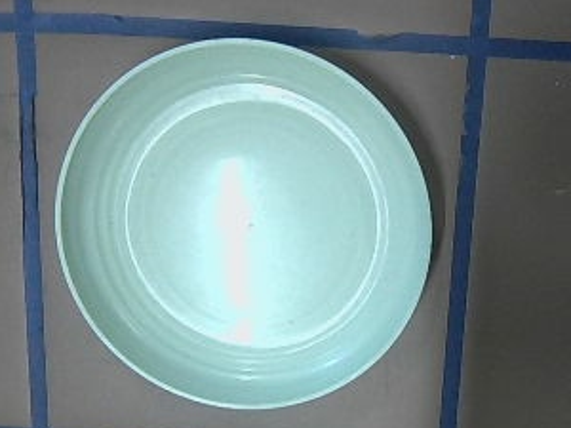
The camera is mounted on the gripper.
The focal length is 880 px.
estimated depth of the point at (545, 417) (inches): 19
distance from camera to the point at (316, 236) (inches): 19
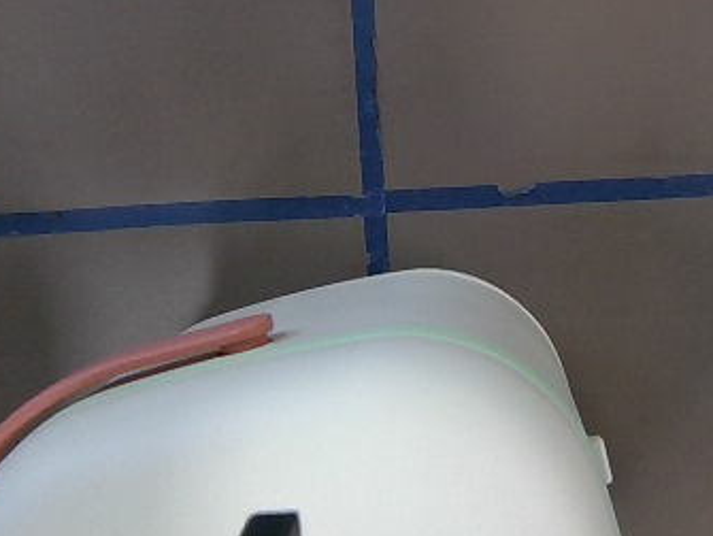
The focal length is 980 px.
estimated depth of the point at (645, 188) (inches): 16
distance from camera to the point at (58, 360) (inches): 19
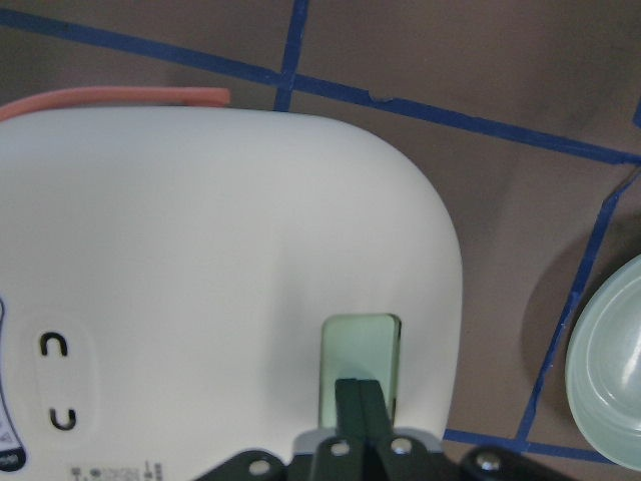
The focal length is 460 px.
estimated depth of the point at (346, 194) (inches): 6
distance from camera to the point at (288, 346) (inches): 6
